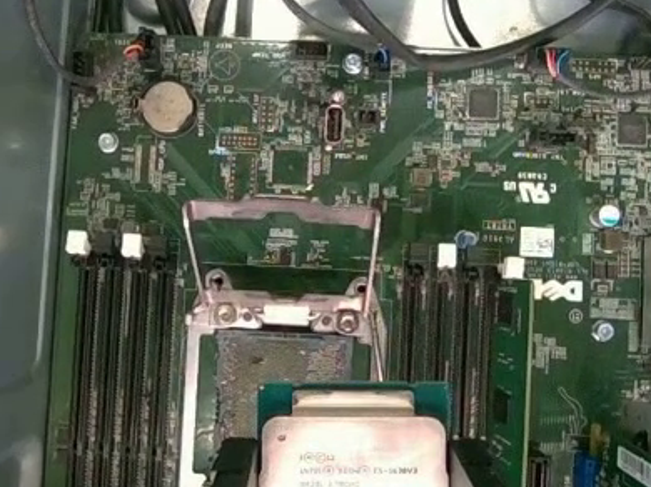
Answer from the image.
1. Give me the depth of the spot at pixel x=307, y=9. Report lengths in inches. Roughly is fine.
Roughly 11 in.
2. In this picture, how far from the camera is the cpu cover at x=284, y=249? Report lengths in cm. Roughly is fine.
The depth is 26 cm.
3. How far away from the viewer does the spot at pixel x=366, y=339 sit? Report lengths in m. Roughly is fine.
Roughly 0.25 m from the viewpoint.
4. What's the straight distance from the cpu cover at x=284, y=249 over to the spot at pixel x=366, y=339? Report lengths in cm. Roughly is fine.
Close to 5 cm.
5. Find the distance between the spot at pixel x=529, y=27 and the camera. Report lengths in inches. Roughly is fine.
I'd say 11 in.
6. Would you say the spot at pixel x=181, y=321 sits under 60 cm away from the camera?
Yes.
